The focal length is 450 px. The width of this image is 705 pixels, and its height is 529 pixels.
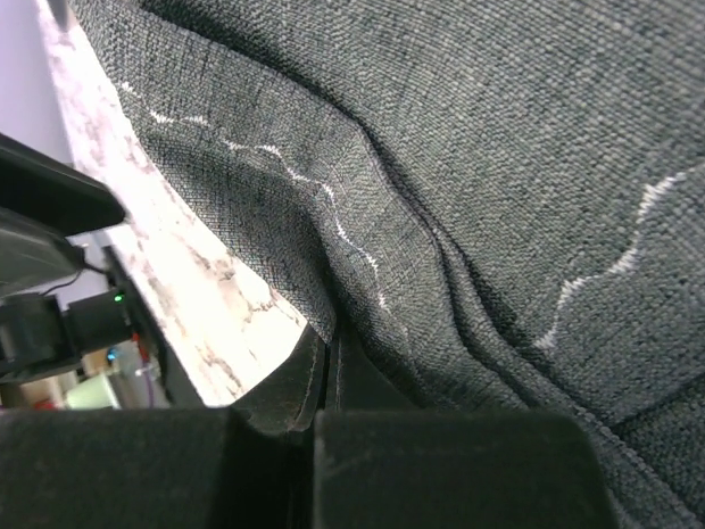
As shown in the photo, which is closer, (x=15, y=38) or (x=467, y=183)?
(x=467, y=183)

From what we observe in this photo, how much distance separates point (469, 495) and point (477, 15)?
80mm

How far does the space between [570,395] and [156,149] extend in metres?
0.114

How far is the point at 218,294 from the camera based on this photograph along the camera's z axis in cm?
26.4

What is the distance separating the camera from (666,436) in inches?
3.08

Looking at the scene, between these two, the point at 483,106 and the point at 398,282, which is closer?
the point at 483,106

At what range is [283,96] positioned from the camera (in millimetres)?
109

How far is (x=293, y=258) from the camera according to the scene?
13.0cm

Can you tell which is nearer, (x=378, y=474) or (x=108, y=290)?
(x=378, y=474)

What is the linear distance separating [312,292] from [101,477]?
0.330ft

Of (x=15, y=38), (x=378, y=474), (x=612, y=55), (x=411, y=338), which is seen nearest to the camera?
(x=378, y=474)

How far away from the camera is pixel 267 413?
0.241ft

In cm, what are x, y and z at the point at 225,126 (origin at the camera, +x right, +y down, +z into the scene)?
(-3.2, -3.5, 11.3)

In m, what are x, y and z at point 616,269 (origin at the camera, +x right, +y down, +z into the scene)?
(0.046, 0.001, 0.076)

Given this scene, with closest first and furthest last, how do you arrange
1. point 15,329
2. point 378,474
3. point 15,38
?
point 378,474 → point 15,329 → point 15,38

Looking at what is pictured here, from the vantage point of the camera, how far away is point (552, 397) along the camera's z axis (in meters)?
0.093

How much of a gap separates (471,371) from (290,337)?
108mm

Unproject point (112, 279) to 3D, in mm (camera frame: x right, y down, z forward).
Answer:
(-300, 18, 553)

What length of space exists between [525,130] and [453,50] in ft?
0.070

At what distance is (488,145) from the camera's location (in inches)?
3.49

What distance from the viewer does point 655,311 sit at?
0.074 metres

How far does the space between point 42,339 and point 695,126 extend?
1.761 ft

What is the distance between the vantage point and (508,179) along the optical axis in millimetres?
88
